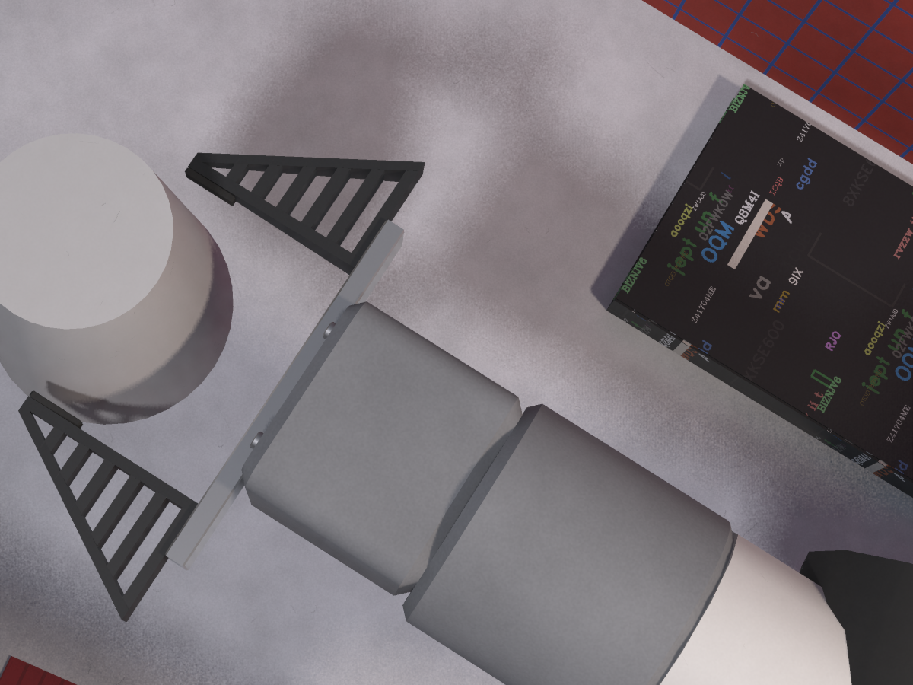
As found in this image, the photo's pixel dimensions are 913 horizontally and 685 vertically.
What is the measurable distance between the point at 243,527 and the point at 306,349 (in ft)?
1.031

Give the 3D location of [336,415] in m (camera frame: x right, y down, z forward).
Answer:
(-0.030, 0.018, 0.462)

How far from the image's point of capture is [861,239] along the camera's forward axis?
0.828 m

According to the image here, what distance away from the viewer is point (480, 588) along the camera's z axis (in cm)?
45.5

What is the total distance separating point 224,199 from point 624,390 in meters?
0.354

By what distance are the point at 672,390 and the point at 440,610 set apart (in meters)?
0.375

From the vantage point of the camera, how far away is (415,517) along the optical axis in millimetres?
458

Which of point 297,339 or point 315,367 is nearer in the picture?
point 315,367

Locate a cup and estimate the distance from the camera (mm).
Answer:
[105, 282], 449 mm

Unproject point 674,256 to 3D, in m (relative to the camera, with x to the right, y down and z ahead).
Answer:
(0.097, -0.038, 0.815)

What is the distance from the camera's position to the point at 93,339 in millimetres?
456

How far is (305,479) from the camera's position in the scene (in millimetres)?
458

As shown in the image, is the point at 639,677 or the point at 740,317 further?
the point at 740,317

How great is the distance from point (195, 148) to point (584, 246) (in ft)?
0.596

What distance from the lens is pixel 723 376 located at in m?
0.817

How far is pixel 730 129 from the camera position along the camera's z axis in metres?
0.832

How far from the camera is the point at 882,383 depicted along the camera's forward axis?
81.3cm

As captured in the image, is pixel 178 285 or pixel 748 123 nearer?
pixel 178 285
